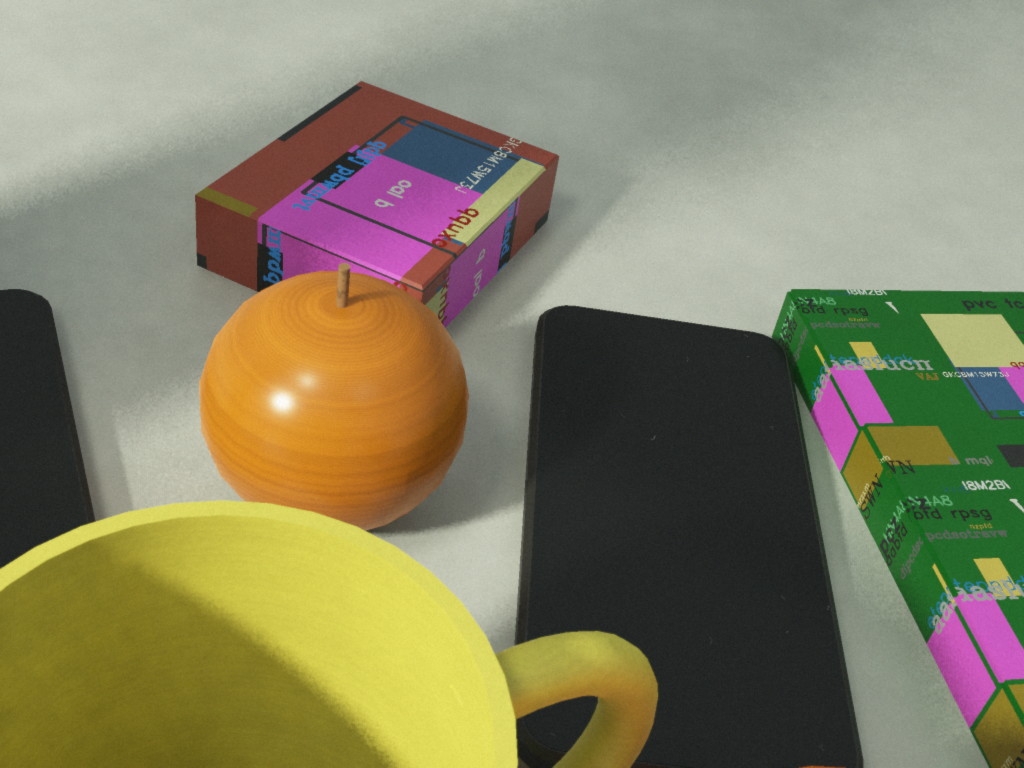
closest to lens, the box near x=378, y=201 or the phone near x=681, y=541:
The phone
the surface at x=439, y=393/the surface at x=61, y=710 farther from lens:
The surface at x=439, y=393
more distant of the surface at x=454, y=98 / the surface at x=186, y=493:
The surface at x=454, y=98
